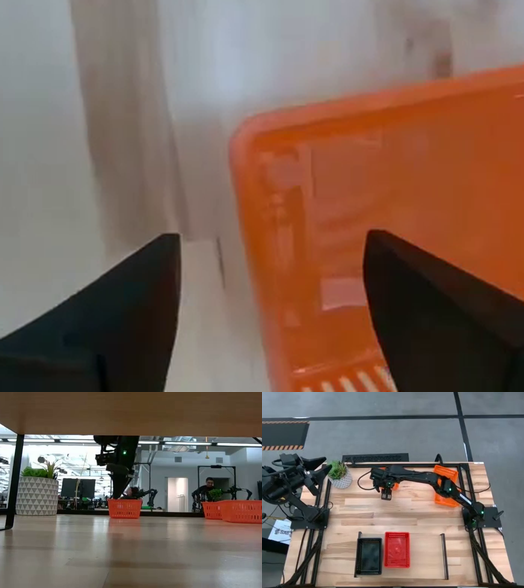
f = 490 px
the orange basket at (463, 198) ahead of fingertips along the approach axis (inches) = 2.7
fingertip-to-orange basket at (463, 198) lateral offset (inches) = 3.1 right
